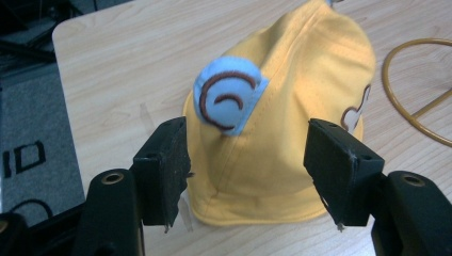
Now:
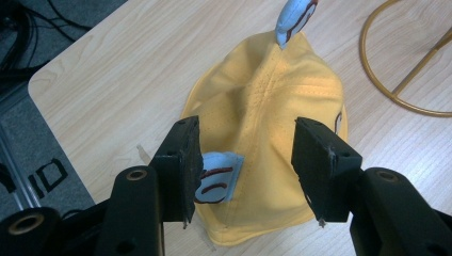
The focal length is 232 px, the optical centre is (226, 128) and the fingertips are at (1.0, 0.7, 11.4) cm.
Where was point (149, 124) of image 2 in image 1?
[161, 87]
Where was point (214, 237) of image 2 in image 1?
[197, 208]
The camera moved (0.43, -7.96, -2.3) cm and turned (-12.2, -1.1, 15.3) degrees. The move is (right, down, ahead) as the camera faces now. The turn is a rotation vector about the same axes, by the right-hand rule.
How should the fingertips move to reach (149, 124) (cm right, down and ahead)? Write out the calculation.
In image 1: (161, 87)
Lens distortion: small
Corrected for the turn = (161, 87) rotated by (12.2, 1.1, -15.3) degrees = (147, 54)
Disparity in y = 54 - 124 = -70 px
Pixels from centre = 54 - 128 = -74 px
Depth = (focal length * move down - pixels from centre * move ahead) / disparity = (232 * (-7.96) - (-74) * (-2.3)) / (-70) = (-1846.72 - 170.2) / (-70) = -2016.92 / (-70) = 28.8 cm
Right of the camera = (x - centre x) * depth / focal length = (149 - 226) * 28.8 / 232 = -9.6 cm
Down from the camera = (y - centre y) * depth / focal length = (124 - 128) * 28.8 / 232 = -0.5 cm
Offset = (right, down, depth) - fingertips = (-9.6, -0.5, 28.8) - (1.0, 0.7, 11.4) = (-10.6, -1.2, 17.4) cm
Would the fingertips close on that exact spot? no
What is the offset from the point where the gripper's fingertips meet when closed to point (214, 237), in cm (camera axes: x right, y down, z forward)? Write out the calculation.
In image 1: (197, 208)
Lens distortion: small
Corrected for the turn = (197, 208) rotated by (12.2, 1.1, -15.3) degrees = (217, 160)
Disparity in y = 160 - 237 = -77 px
Pixels from centre = 160 - 128 = 32 px
Depth = (focal length * move down - pixels from centre * move ahead) / disparity = (232 * (-7.96) - 32 * (-2.3)) / (-77) = (-1846.72 - (-73.6)) / (-77) = -1773.12 / (-77) = 23.0 cm
Right of the camera = (x - centre x) * depth / focal length = (214 - 226) * 23.0 / 232 = -1.2 cm
Down from the camera = (y - centre y) * depth / focal length = (237 - 128) * 23.0 / 232 = 10.8 cm
Offset = (right, down, depth) - fingertips = (-1.2, 10.8, 23.0) - (1.0, 0.7, 11.4) = (-2.2, 10.1, 11.6) cm
Would the fingertips close on that exact spot? no
